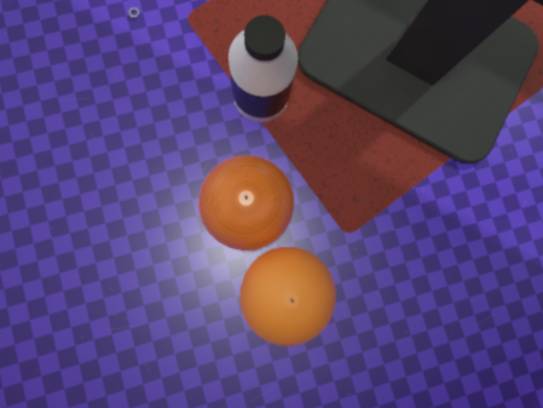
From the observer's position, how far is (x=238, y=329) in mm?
436

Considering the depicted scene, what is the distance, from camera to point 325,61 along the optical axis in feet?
1.484

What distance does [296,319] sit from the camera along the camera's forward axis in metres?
0.366

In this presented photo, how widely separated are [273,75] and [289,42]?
3.1 cm

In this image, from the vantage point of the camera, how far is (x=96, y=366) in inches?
16.87

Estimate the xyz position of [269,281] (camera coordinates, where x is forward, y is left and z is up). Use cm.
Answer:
(37.1, 0.2, -6.1)

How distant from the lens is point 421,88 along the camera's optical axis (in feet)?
1.490

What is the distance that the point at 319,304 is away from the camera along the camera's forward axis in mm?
372

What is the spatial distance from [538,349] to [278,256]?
277mm

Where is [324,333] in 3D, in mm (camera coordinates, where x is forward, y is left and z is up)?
(439, -50, -121)

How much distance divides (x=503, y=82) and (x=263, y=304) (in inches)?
13.04

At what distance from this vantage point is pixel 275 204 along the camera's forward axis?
1.235ft

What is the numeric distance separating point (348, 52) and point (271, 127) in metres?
0.110

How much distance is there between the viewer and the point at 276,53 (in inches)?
12.88

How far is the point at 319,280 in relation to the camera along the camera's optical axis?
0.376 meters

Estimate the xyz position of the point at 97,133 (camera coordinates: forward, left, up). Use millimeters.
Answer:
(447, 168, 68)
